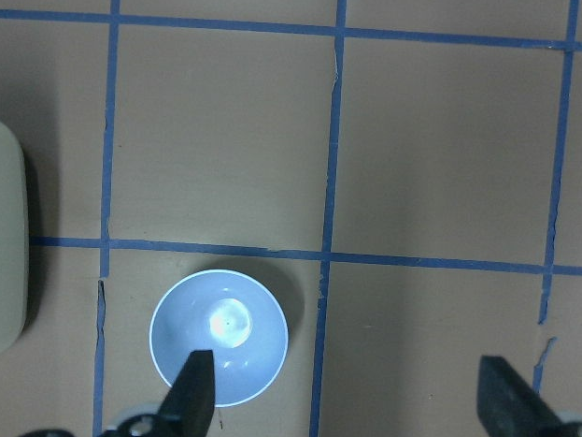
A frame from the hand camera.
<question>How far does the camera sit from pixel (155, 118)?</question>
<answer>approx. 474 millimeters</answer>
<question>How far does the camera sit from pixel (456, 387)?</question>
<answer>approx. 477 millimeters</answer>
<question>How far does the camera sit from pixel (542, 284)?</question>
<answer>approx. 469 millimeters</answer>
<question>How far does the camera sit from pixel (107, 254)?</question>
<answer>approx. 482 millimeters</answer>
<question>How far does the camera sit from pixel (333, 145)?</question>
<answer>approx. 470 millimeters</answer>
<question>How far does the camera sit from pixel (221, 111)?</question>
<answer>approx. 472 millimeters</answer>
